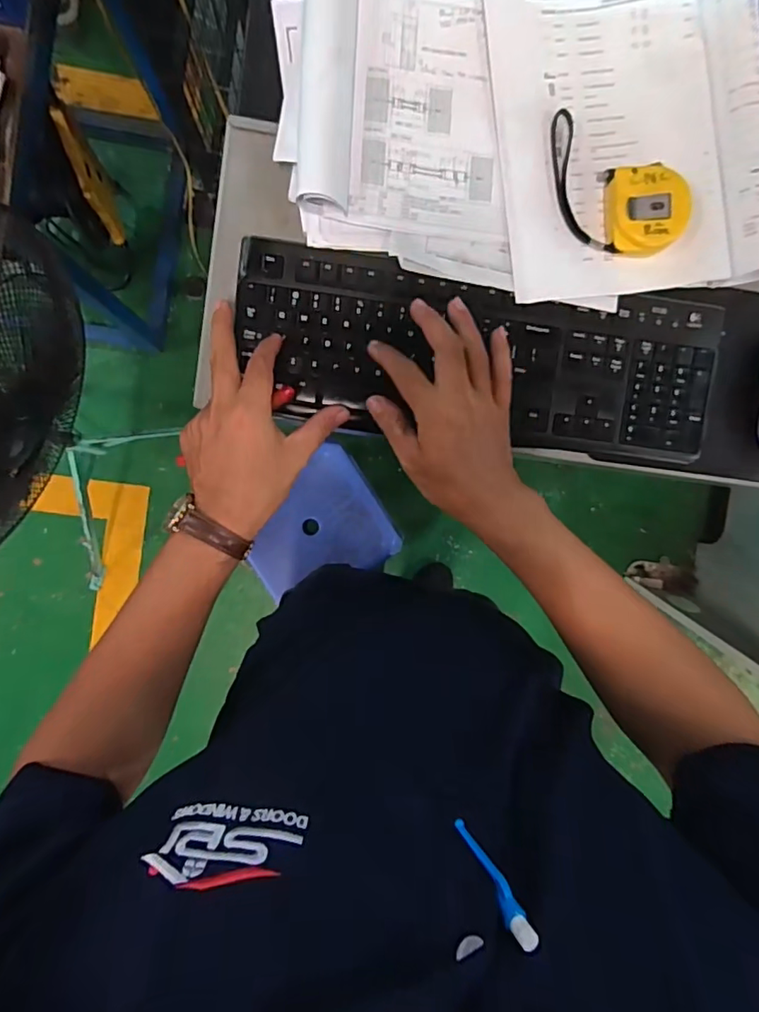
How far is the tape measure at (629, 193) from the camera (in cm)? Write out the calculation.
Edges: (549, 141), (690, 221)
True size parallel to the image plane ~ 14.0 cm
Size in the image = sqrt((690 - 549)**2 + (221 - 141)**2) = 162 px
Focal length ~ 540 px
Distance from the camera = focal length * true size / size in the image = 540 * 14.0 / 162 = 46.7 cm
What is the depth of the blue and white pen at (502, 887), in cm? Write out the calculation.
Edges: (457, 819), (534, 952)
True size parallel to the image plane ~ 6.2 cm
Size in the image = sqrt((534 - 457)**2 + (952 - 819)**2) = 154 px
Distance from the camera = focal length * true size / size in the image = 540 * 6.2 / 154 = 21.7 cm
